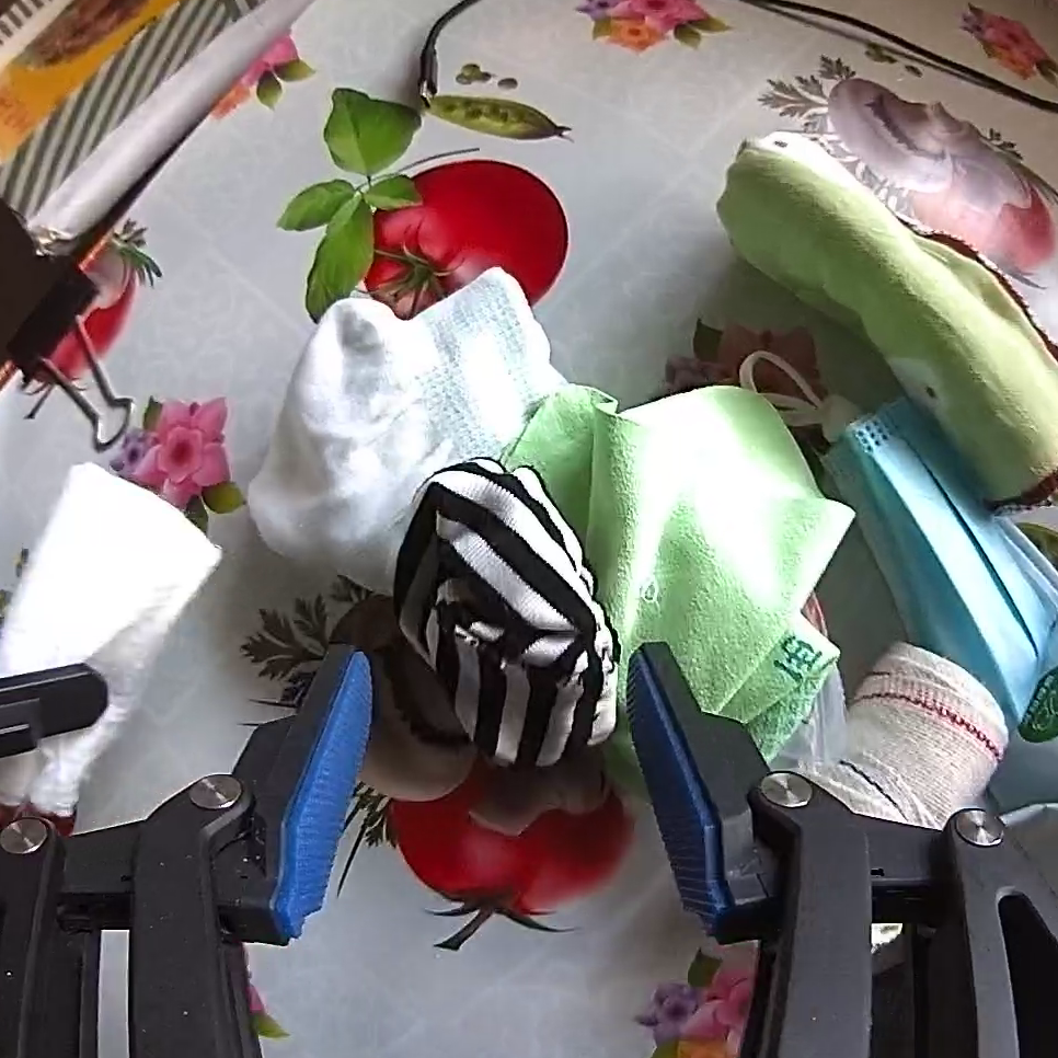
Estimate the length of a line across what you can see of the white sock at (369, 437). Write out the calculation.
Physical span ≈ 8.6 cm
Endpoints: (276, 551), (503, 275)
Span in pixels = √((503 - 276)² + (551 - 275)²) = 357 px
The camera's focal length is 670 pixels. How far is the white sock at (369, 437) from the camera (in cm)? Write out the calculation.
Distance from the camera = focal length · physical span / span in pixels = 670 · 8.6 / 357 = 16.1 cm
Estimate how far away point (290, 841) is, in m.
0.071
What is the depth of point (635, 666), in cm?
11.2
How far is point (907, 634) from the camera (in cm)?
15.5
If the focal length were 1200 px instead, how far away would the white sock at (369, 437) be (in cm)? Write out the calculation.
Distance from the camera = focal length · physical span / span in pixels = 1200 · 8.6 / 357 = 28.9 cm
